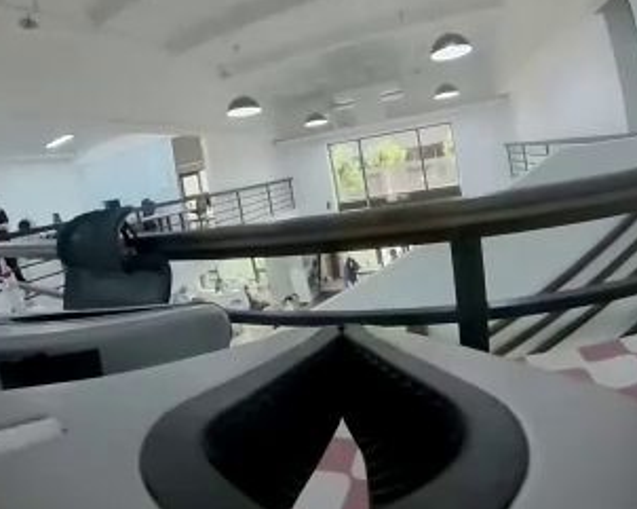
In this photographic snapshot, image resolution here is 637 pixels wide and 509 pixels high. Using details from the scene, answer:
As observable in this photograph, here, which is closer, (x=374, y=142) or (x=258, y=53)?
(x=258, y=53)

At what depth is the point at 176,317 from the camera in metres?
0.137

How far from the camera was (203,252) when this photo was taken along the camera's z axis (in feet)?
2.552

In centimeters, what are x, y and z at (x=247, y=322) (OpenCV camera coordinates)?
(-17.9, 17.5, 83.4)

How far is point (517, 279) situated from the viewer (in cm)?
178.6

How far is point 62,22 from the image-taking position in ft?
8.554

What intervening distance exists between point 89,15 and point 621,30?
235.79 inches

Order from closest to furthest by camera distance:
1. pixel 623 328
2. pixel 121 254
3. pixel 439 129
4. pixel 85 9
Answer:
1. pixel 121 254
2. pixel 623 328
3. pixel 85 9
4. pixel 439 129

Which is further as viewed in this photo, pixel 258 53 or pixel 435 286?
pixel 258 53

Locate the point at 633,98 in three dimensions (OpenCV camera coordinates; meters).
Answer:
(2.871, -1.213, 1.863)

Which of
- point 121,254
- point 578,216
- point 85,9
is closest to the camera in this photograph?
point 578,216

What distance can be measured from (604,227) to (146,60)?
5694 millimetres

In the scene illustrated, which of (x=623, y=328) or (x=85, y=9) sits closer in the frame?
(x=623, y=328)

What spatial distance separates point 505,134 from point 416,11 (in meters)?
2.673

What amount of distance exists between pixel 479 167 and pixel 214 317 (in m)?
5.898

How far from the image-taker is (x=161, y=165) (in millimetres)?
5383

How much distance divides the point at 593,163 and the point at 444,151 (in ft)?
13.493

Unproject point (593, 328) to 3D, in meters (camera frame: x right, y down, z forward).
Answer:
(1.710, 0.578, 1.679)

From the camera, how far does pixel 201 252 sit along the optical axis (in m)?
0.780

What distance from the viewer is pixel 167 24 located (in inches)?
133.90

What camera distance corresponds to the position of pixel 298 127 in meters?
6.095

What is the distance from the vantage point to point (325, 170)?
6.227 m

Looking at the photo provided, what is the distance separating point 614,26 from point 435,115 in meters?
3.594
